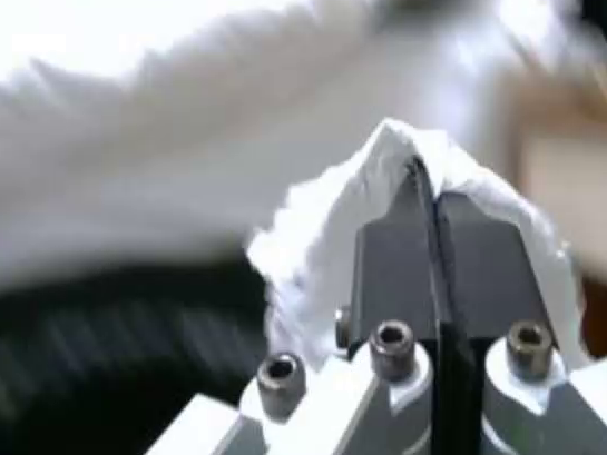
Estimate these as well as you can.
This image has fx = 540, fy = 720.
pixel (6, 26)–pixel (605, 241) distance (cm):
72.8
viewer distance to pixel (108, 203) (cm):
61.9
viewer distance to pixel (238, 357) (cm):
71.1
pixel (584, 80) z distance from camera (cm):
83.4
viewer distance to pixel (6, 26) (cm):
56.1
